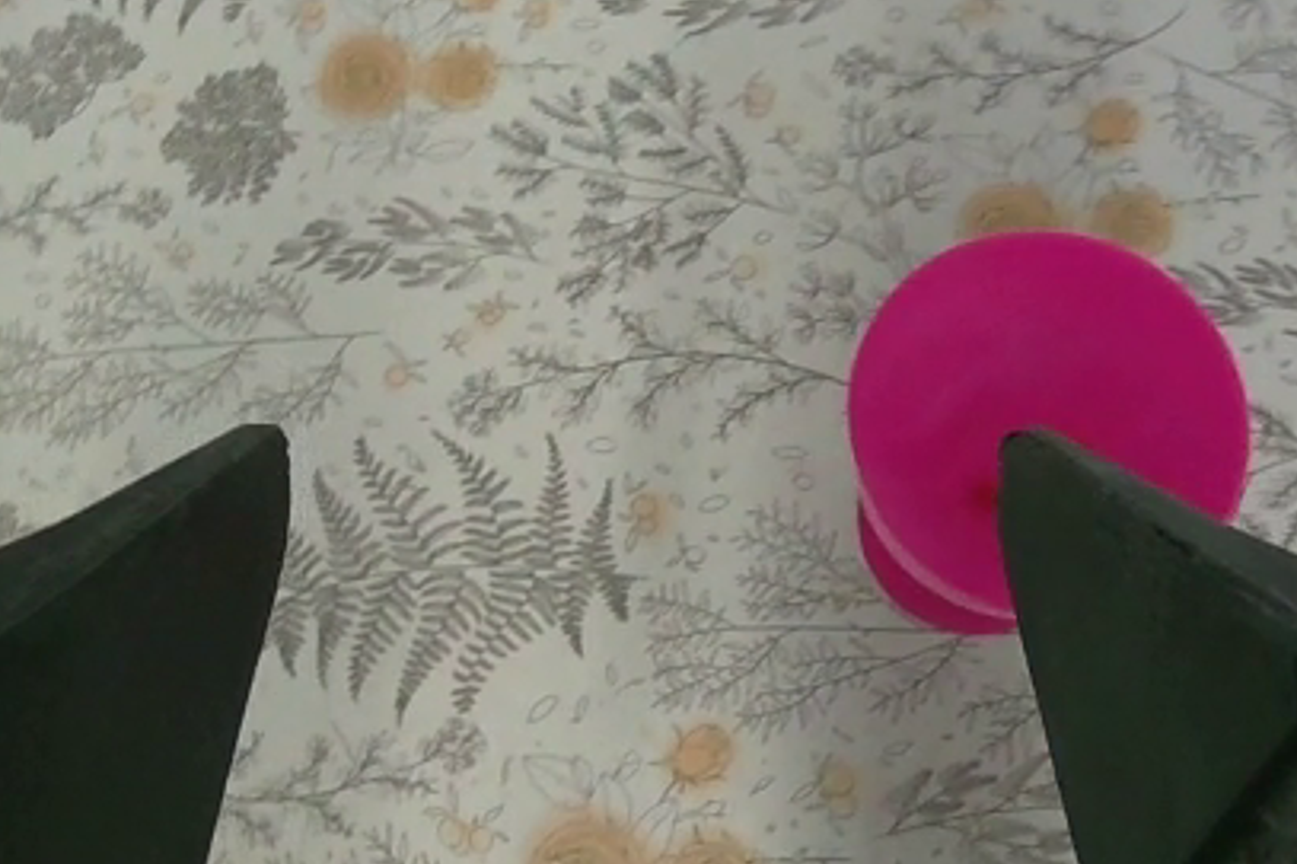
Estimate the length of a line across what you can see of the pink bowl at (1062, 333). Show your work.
True span ≈ 8.3 cm
Edge pixels: (861, 499), (1210, 321)
Span in the image = √((1210 − 861)² + (499 − 321)²) = 392 px
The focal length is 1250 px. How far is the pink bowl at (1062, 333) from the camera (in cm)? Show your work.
Distance from the camera = focal length × true span / span in the image = 1250 × 8.3 / 392 = 26.5 cm
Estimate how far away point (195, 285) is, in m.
0.494
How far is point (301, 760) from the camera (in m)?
0.432
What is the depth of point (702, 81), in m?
0.486
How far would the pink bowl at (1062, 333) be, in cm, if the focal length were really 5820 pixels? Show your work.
Distance from the camera = focal length × true span / span in the image = 5820 × 8.3 / 392 = 123.2 cm
